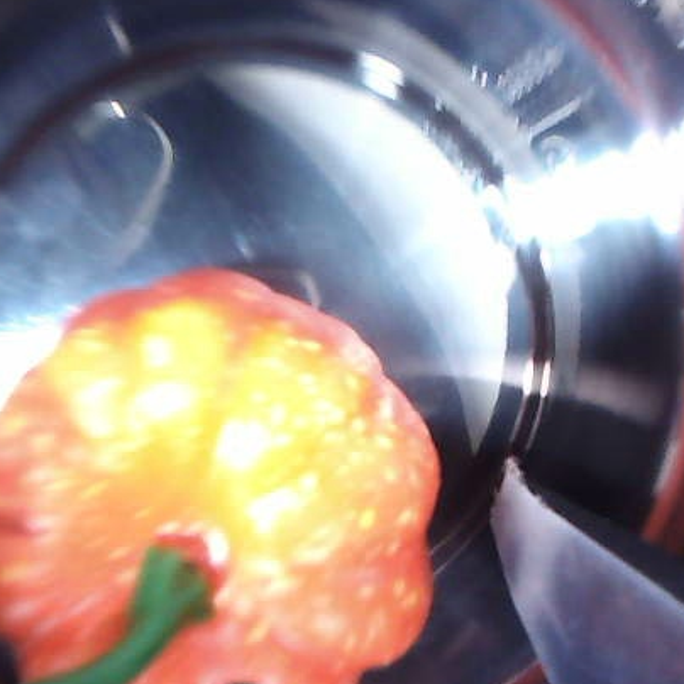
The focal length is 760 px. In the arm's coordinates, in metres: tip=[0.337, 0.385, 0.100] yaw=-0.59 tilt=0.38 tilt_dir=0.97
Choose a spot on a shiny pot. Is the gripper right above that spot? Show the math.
Shiny pot: pixel (353, 141)
Where the gripper would land: (229, 488)
Offset right in the image ≈ 0.023 m
Offset up in the image ≈ 0.063 m
Image right, in the arm's axes = (cos(yaw), sin(yaw)) = (cos(-0.59), sin(-0.59)) = (0.831, -0.556)
Image up, in the arm's axes = (-sin(yaw), cos(yaw)) = (0.556, 0.831)
Move = offset right × image right + offset up × image up = 0.023 × (0.831, -0.556) + 0.063 × (0.556, 0.831) = (0.054, 0.040) m
Target = tip + move = (0.337, 0.385) + (0.054, 0.040) = (0.391, 0.425) m
Distance to move = √(0.054² + 0.040²) = 0.067 m
Lined up (within 0.02 m)? 0.067 ≥ 0.02, so no
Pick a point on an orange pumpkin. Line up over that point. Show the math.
Orange pumpkin: pixel (202, 429)
Where the gripper would land: (229, 488)
Offset right in the image ≈ -0.004 m
Offset up in the image ≈ 0.014 m
Image right, in the arm's axes = (cos(yaw), sin(yaw)) = (cos(-0.59), sin(-0.59)) = (0.831, -0.556)
Image up, in the arm's axes = (-sin(yaw), cos(yaw)) = (0.556, 0.831)
Move = offset right × image right + offset up × image up = -0.004 × (0.831, -0.556) + 0.014 × (0.556, 0.831) = (0.004, 0.014) m
Target = tip + move = (0.337, 0.385) + (0.004, 0.014) = (0.341, 0.399) m
Distance to move = √(0.004² + 0.014²) = 0.015 m
Lined up before moving (within 0.02 m)? 0.015 < 0.02, so yes
